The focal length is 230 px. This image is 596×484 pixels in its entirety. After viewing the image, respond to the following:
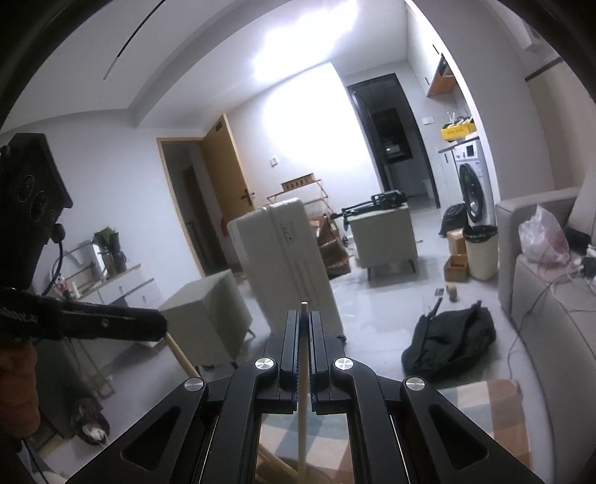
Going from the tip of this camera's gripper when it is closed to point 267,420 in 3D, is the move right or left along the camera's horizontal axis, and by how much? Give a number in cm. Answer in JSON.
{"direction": "left", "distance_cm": 8.0}

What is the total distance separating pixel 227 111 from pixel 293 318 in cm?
353.3

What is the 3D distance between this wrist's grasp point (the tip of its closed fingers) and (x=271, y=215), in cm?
76.3

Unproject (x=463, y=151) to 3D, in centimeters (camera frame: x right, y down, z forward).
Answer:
(118.8, -79.8, 126.8)

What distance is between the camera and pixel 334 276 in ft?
6.534

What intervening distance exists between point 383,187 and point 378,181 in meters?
0.235

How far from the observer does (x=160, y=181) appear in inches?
86.35

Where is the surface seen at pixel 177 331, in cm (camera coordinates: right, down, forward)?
(-64.3, 37.0, 99.5)

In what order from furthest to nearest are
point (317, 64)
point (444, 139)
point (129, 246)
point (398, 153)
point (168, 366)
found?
point (398, 153), point (317, 64), point (129, 246), point (444, 139), point (168, 366)

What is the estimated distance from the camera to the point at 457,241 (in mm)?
1357

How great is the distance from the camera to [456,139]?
1.477 metres

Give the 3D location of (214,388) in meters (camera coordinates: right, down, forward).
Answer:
(-0.032, 0.046, 0.068)

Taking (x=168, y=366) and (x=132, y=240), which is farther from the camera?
(x=132, y=240)

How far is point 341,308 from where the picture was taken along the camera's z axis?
1.462 m

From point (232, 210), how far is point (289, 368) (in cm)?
309.7

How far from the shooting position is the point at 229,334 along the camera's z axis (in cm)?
107.7

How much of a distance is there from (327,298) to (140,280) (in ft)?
4.954

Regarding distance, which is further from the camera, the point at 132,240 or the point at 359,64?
the point at 359,64

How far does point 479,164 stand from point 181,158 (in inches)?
166.93

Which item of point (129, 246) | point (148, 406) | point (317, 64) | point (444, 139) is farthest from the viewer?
point (317, 64)

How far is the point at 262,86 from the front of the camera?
2330 mm

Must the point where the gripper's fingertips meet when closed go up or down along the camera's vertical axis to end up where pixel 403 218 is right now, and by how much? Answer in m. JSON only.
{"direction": "up", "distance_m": 0.304}

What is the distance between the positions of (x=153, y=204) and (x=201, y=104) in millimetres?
1393

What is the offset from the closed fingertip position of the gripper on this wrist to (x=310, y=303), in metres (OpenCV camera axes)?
(0.024, 0.153, 0.833)

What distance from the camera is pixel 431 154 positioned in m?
2.524

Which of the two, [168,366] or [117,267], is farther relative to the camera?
[117,267]

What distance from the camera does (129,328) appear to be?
3.77 inches
